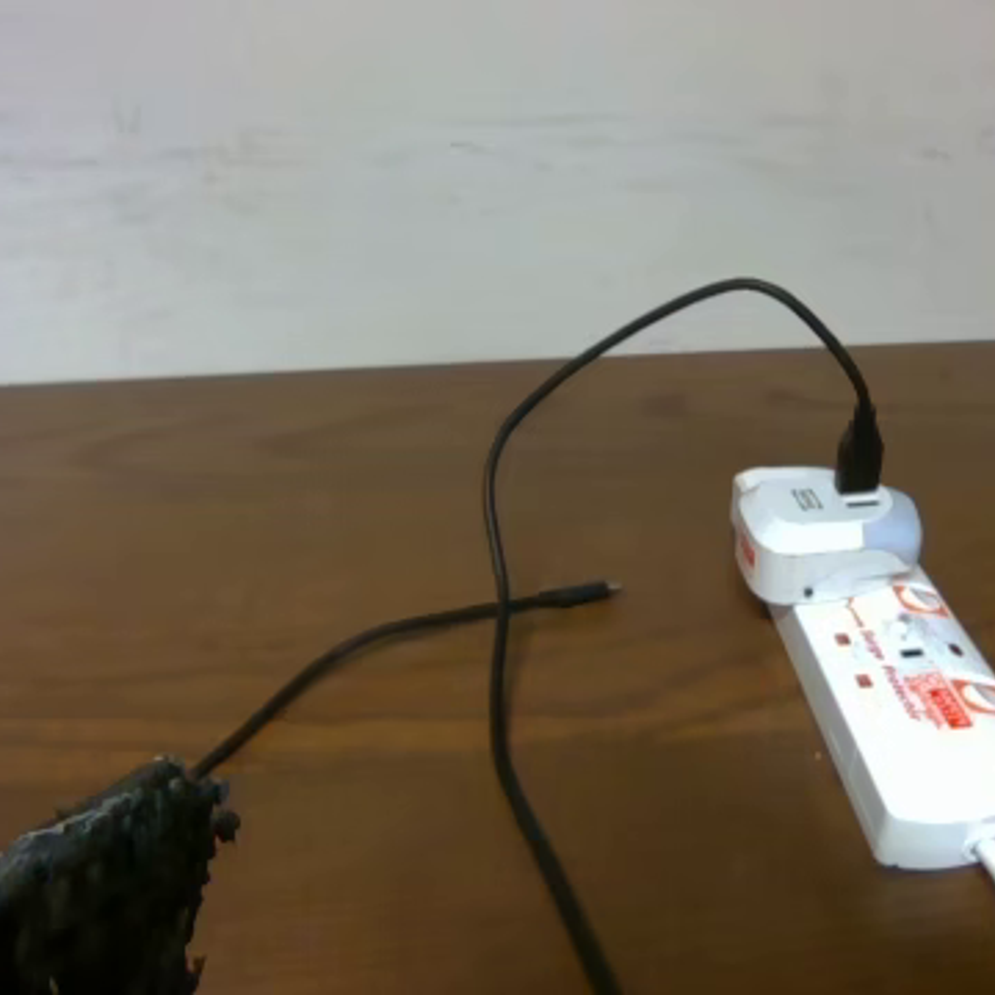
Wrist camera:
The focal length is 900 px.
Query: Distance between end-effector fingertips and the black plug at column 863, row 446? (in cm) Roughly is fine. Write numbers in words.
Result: twenty-eight centimetres
